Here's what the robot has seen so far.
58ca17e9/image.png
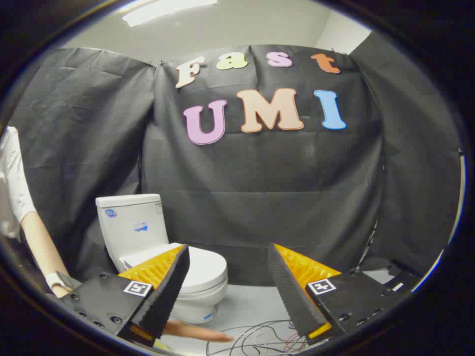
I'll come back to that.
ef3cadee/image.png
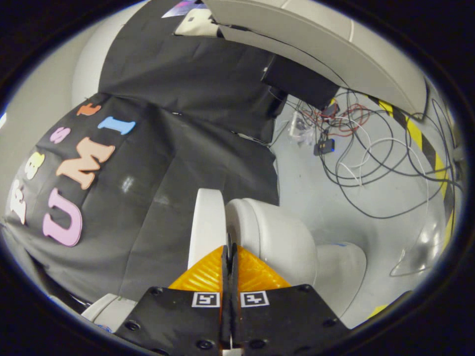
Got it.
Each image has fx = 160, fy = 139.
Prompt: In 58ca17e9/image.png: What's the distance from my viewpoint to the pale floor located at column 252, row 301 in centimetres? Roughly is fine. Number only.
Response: 62

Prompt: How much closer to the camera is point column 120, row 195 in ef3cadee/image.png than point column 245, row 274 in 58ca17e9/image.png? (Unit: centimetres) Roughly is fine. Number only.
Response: 23

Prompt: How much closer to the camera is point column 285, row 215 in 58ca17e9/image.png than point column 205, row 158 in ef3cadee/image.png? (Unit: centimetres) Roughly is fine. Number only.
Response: 16

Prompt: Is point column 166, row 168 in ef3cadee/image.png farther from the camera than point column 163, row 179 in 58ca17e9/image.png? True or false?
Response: False.

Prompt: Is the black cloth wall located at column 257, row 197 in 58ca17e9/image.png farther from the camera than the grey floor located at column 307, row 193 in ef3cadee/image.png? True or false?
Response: True.

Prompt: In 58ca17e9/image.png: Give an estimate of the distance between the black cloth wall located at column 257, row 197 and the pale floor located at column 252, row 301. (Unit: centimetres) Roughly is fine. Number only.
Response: 70

